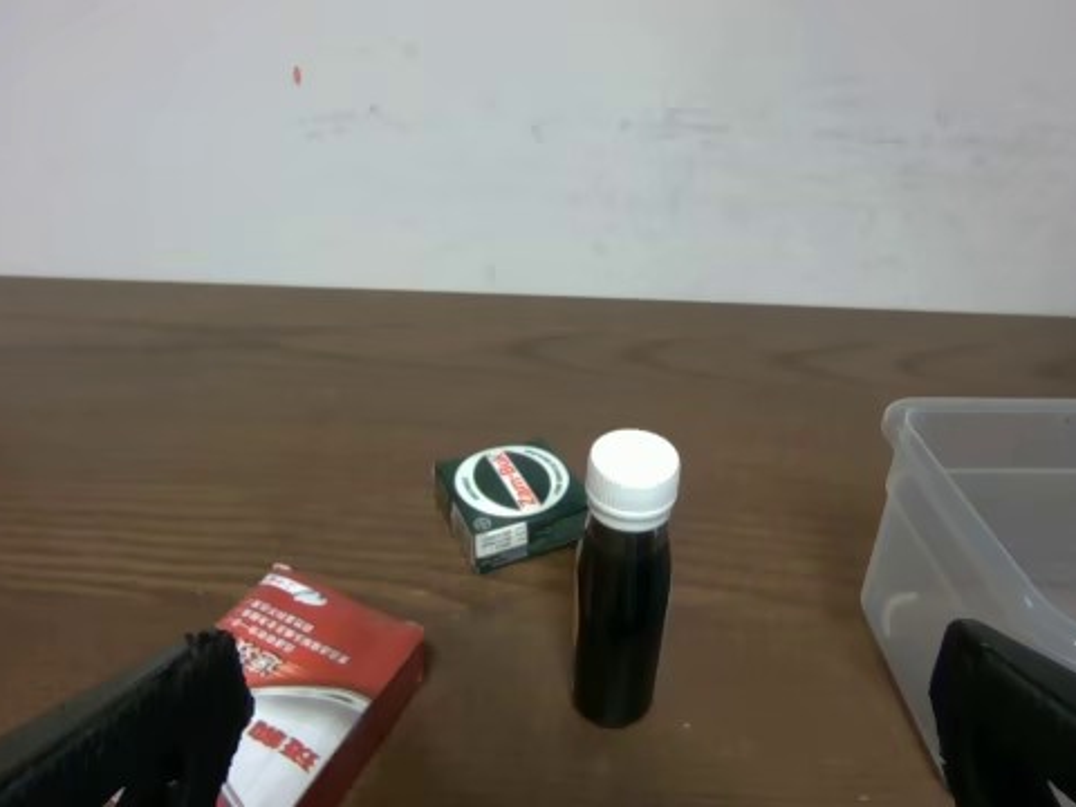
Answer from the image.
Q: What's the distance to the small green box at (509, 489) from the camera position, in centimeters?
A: 35.2 centimeters
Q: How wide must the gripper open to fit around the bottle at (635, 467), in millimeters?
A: 31 millimeters
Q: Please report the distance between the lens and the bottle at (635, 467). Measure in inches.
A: 9.0 inches
